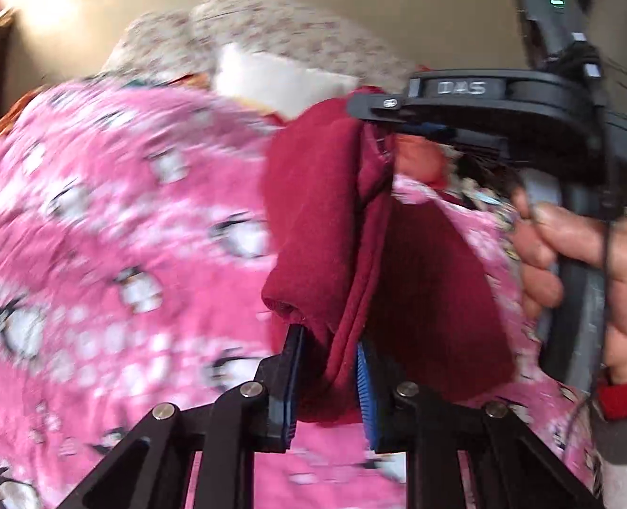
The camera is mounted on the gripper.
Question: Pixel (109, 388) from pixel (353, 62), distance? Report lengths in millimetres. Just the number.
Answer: 1006

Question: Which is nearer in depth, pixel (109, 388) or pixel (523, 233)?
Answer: pixel (523, 233)

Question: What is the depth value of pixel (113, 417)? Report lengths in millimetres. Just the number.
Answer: 137

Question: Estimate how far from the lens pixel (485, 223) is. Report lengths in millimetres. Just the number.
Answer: 696

